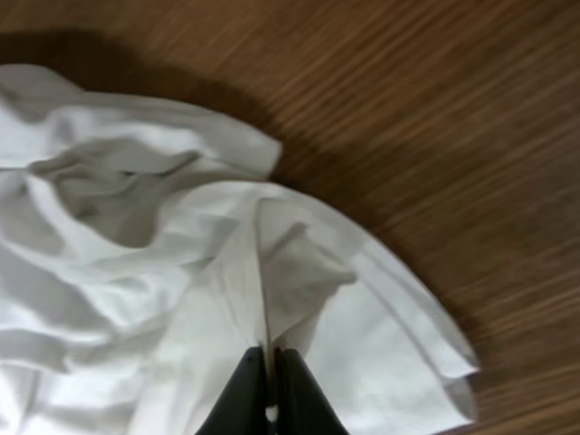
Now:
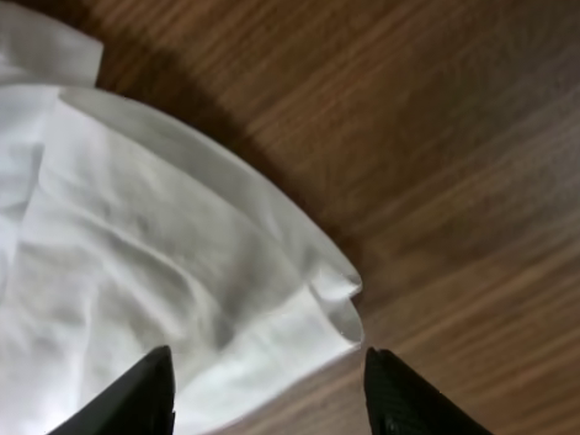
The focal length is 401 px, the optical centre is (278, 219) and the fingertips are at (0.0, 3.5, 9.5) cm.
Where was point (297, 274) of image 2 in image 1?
[421, 354]
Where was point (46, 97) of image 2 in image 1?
[246, 191]
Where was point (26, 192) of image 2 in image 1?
[206, 252]
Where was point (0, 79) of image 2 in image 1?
[209, 170]
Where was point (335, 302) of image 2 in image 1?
[454, 379]
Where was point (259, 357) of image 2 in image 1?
[374, 415]
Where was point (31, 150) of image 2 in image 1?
[218, 222]
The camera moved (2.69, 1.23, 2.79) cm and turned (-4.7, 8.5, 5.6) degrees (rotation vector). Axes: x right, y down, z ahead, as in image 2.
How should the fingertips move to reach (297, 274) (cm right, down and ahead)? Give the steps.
Match in image 1: (421, 354)
Lens distortion: small
Without the rotation = (421, 354) rotated by (4.7, -8.5, -5.6) degrees = (365, 303)
Parallax in x = 365 - 297 = 68 px
Pixels from centre = 365 - 278 = 87 px
Depth = (focal length * move right - pixels from centre * move ahead) / parallax = (401 * 2.69 - 87 * 2.79) / 68 = (1078.69 - 242.73) / 68 = 835.96 / 68 = 12.3 cm
Right of the camera = (x - centre x) * depth / focal length = (297 - 278) * 12.3 / 401 = 0.6 cm
Down from the camera = (y - centre y) * depth / focal length = (274 - 219) * 12.3 / 401 = 1.7 cm
Offset = (right, down, depth) - fingertips = (0.6, 1.7, 12.3) - (0.0, 3.5, 9.5) = (0.6, -1.8, 2.8) cm
Is that point where the fingertips would close? no
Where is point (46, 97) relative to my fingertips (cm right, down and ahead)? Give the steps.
Match in image 1: (246, 191)
Lens distortion: small
Without the rotation = (246, 191) rotated by (4.7, -8.5, -5.6) degrees = (180, 163)
Parallax in x = 180 - 46 = 134 px
Pixels from centre = 180 - 278 = -98 px
Depth = (focal length * move right - pixels from centre * move ahead) / parallax = (401 * 2.69 - (-98) * 2.79) / 134 = (1078.69 - (-273.42)) / 134 = 1352.11 / 134 = 10.1 cm
Right of the camera = (x - centre x) * depth / focal length = (46 - 278) * 10.1 / 401 = -5.8 cm
Down from the camera = (y - centre y) * depth / focal length = (97 - 219) * 10.1 / 401 = -3.1 cm
Offset = (right, down, depth) - fingertips = (-5.8, -3.1, 10.1) - (0.0, 3.5, 9.5) = (-5.8, -6.6, 0.6) cm
Is that point where the fingertips would close? no
